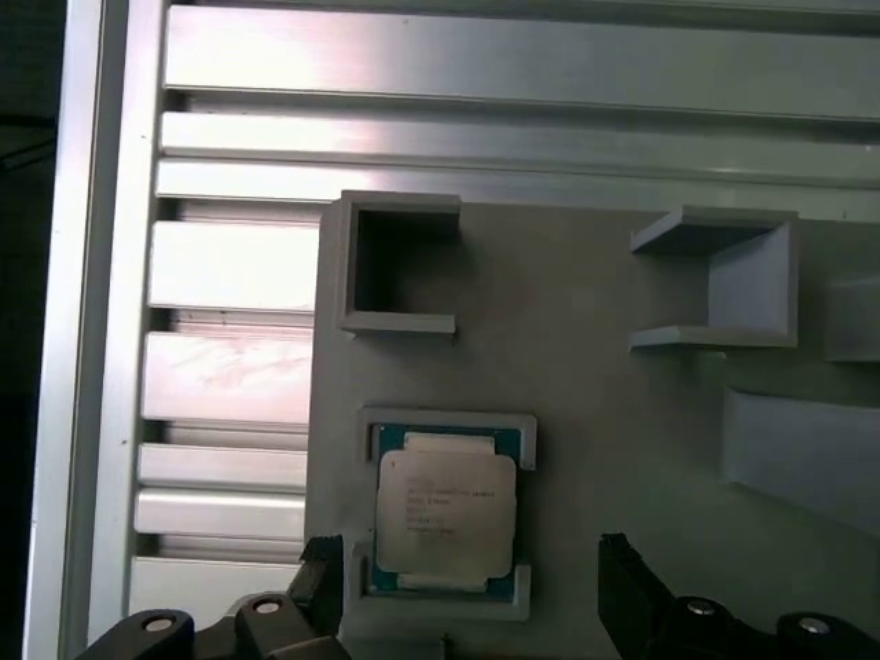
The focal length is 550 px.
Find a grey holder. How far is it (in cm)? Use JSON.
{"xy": [750, 312], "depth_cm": 16.2}
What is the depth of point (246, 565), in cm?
19.1
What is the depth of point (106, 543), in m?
0.191
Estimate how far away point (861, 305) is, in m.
0.175
